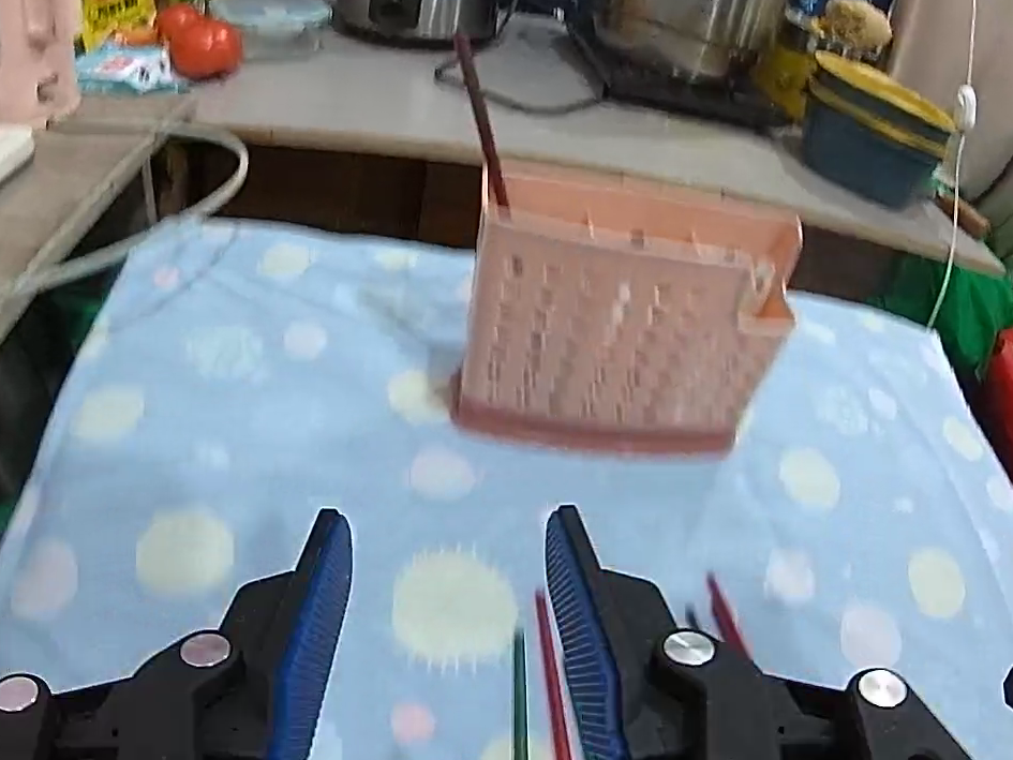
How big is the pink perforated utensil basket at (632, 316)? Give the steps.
Physical size ≈ 16.0 cm
Edge pixels: (612, 451), (647, 182)
Size in the image = √((647 - 612)² + (451 - 182)²) = 271 px
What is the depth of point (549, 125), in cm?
71.0
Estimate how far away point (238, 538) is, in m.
0.319
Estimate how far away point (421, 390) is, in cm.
41.5
